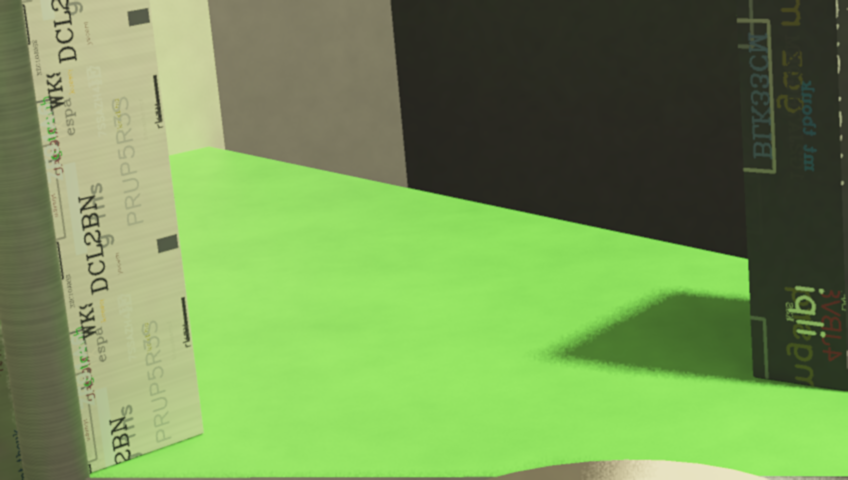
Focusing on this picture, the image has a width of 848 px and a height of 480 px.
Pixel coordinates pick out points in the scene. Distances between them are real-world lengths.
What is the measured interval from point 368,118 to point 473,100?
274.2 cm

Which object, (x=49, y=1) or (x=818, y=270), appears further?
(x=818, y=270)

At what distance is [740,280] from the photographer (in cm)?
81.2

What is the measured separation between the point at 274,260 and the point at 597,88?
0.320 m

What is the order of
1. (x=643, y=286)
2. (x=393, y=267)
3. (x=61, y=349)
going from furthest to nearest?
(x=393, y=267), (x=643, y=286), (x=61, y=349)

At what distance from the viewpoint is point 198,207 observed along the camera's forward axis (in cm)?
104.3

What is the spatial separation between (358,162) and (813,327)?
335.9 centimetres

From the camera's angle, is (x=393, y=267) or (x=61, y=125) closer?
(x=61, y=125)

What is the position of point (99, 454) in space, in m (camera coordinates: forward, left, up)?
(0.653, 0.115, -0.076)

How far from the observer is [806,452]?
0.614 m

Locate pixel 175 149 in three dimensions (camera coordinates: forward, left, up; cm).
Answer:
(119.7, 16.1, 5.9)

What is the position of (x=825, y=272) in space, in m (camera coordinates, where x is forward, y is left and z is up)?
(0.658, -0.143, -0.012)

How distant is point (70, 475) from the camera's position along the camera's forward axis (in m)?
0.608

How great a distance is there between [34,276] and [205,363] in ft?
0.599

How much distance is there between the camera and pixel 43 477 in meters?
0.606

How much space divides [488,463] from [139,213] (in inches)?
5.93

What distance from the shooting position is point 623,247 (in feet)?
2.892

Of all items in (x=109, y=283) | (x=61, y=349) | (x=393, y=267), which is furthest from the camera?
(x=393, y=267)

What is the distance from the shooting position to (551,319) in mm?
781

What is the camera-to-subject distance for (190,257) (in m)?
0.935

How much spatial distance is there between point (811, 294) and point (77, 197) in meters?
0.263

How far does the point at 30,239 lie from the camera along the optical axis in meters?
0.586
